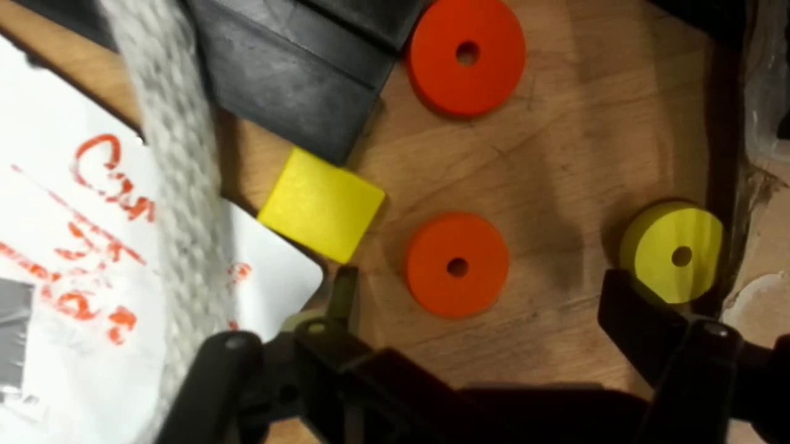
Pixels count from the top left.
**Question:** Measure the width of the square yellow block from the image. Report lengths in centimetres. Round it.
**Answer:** 3 cm

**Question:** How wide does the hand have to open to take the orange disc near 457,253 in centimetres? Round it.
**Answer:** 4 cm

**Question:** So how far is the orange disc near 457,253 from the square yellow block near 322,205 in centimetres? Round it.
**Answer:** 5 cm

